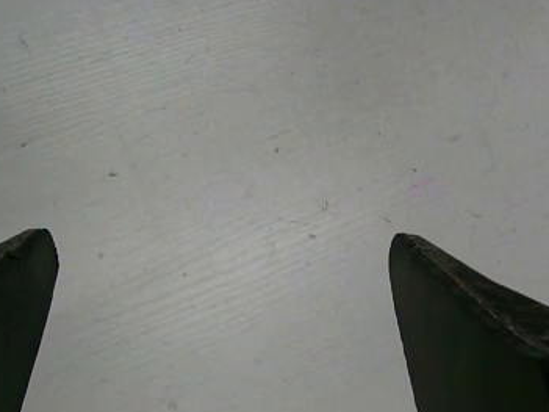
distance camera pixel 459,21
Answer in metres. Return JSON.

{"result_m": 0.401}

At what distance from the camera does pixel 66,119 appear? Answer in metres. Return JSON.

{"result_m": 0.311}

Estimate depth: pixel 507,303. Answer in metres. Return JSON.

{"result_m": 0.100}

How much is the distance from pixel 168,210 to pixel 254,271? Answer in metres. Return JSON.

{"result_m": 0.062}

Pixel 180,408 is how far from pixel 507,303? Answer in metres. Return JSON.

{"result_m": 0.277}

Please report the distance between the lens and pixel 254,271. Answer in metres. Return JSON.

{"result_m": 0.356}

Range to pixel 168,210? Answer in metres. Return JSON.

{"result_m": 0.335}

